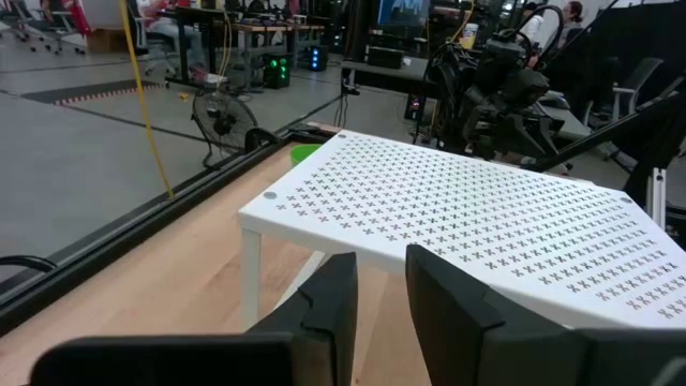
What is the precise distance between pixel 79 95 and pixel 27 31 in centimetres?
199.5

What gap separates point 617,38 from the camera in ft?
7.055

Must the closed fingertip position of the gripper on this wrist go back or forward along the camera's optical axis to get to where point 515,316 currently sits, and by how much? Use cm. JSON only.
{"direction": "back", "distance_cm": 4.7}

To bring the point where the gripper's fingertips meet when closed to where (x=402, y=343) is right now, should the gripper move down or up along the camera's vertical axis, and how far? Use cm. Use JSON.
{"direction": "down", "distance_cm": 13.3}

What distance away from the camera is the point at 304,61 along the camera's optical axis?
440.4cm

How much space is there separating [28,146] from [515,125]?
2.983 m

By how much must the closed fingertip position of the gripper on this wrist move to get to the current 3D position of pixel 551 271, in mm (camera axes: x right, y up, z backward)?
(108, -24, -89)

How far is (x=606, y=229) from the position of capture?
9.79 inches

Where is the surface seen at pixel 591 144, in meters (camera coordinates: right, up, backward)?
(0.465, 0.099, -0.651)

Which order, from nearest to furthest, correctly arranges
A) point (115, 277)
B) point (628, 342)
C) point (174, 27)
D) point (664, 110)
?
point (628, 342), point (115, 277), point (664, 110), point (174, 27)

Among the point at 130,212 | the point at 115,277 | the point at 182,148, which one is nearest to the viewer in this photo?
the point at 115,277

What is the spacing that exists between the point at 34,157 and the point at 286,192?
2780mm

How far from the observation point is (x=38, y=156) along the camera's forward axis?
86.66 inches

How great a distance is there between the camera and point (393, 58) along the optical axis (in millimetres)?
1260

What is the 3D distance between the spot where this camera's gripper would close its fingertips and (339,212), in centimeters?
11.3

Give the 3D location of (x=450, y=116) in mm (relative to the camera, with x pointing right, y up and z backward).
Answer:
(189, 145, -625)

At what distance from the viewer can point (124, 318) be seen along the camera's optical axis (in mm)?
337

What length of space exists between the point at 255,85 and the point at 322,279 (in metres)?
4.065

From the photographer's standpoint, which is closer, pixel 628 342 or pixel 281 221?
pixel 628 342

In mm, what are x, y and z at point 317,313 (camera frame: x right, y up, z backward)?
(-5, -22, -65)

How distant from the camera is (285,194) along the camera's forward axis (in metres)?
0.231

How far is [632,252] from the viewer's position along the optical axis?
0.227 meters

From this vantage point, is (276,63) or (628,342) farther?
(276,63)

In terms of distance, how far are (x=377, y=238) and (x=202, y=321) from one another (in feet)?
0.787

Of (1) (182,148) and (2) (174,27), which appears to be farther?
(2) (174,27)

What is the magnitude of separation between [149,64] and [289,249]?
4.623 m

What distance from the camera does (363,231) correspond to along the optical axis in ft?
0.685
